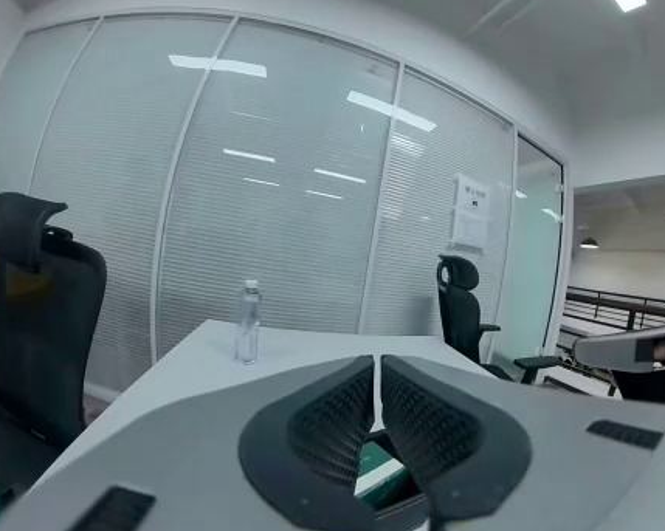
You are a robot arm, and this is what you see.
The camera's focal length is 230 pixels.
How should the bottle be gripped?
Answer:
Gently around its middle, keeping it upright.
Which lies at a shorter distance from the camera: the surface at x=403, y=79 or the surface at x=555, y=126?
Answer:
surface at x=403, y=79
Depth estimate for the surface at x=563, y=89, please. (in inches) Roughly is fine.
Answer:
56
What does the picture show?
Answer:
A gripper with dark, textured fingers is over a white table in an office, with a clear bottle, black chairs and a glass partition with blinds beyond.
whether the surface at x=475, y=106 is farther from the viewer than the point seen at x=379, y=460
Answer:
Yes
